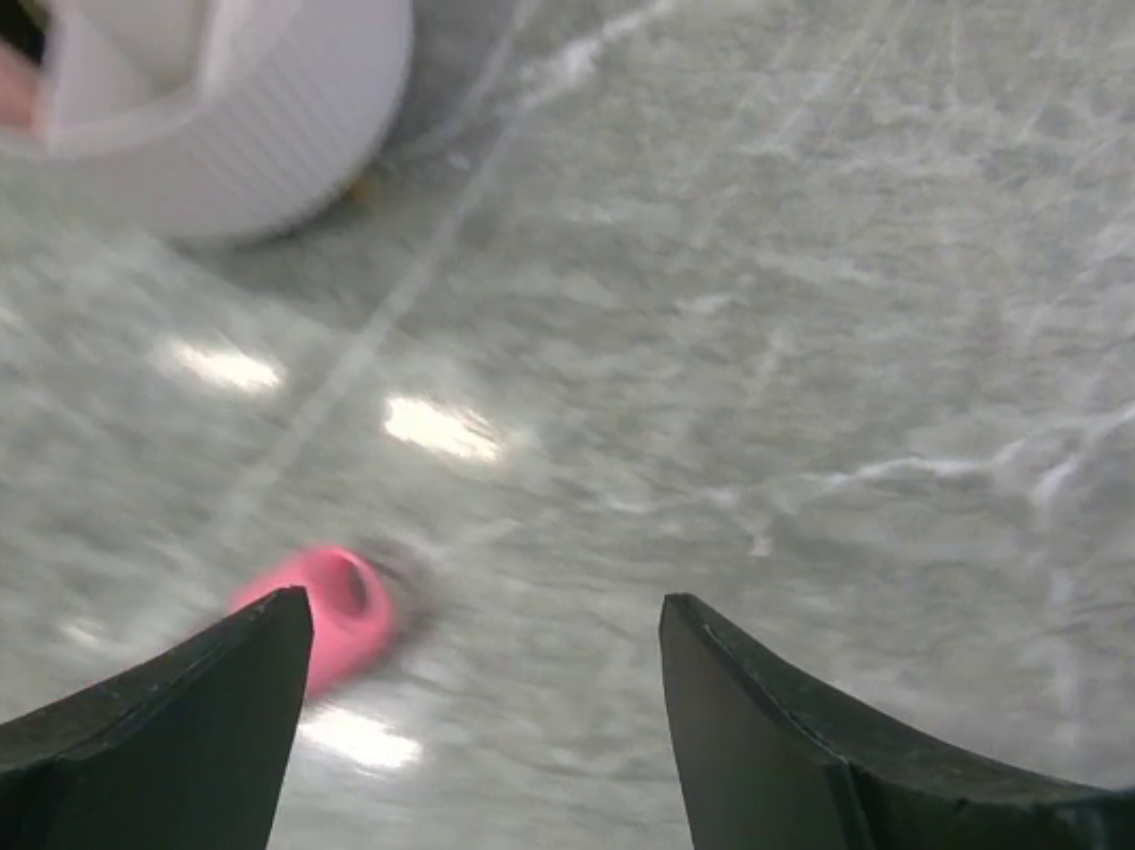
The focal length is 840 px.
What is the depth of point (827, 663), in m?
0.269
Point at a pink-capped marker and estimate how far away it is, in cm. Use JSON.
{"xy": [350, 597], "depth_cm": 27.6}
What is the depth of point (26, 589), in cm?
32.5
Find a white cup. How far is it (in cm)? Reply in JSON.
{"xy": [241, 154], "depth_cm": 24.4}
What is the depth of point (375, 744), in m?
0.294
